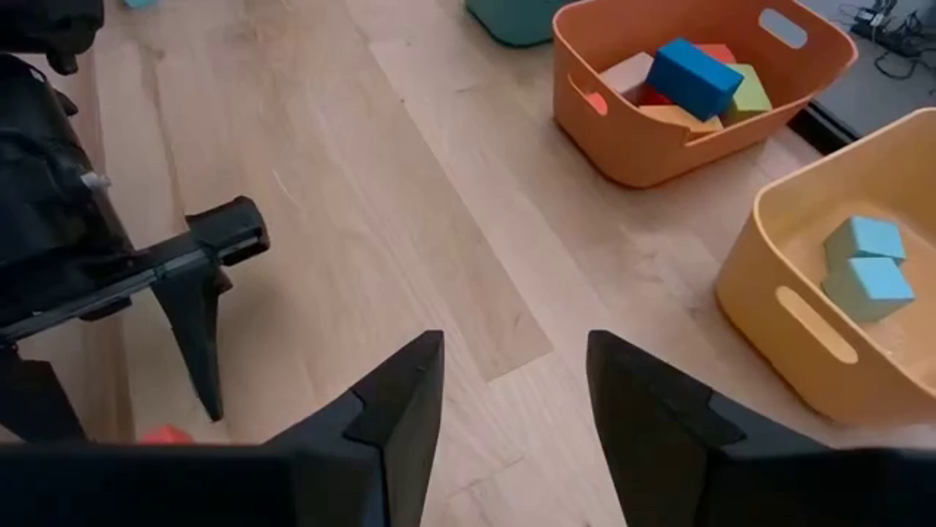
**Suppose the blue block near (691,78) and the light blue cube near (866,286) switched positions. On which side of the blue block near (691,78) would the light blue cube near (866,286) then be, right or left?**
left

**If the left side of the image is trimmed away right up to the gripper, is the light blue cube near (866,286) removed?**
no

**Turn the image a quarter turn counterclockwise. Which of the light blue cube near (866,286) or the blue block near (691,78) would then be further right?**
the light blue cube

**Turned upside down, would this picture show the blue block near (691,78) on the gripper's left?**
yes

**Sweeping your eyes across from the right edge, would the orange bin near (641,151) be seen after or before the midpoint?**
before

